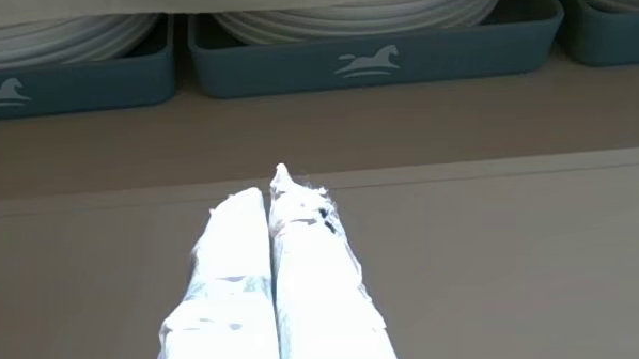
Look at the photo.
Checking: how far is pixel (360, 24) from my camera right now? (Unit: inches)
Depth: 19.2 inches.
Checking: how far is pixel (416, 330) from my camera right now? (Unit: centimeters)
56.8 centimeters from the camera.
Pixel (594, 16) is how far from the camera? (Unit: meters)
Pixel (594, 16) sits about 0.513 meters away.
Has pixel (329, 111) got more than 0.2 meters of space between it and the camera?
Yes.
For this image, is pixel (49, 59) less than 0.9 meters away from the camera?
Yes.
